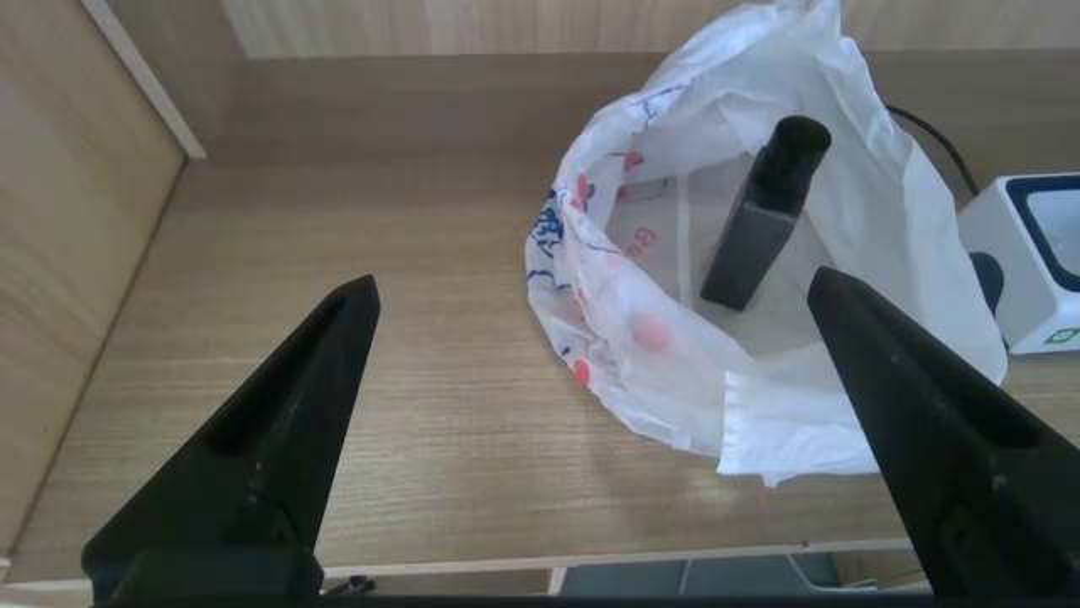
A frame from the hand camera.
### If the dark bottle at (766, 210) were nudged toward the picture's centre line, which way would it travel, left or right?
left

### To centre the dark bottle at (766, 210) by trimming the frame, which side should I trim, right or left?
left

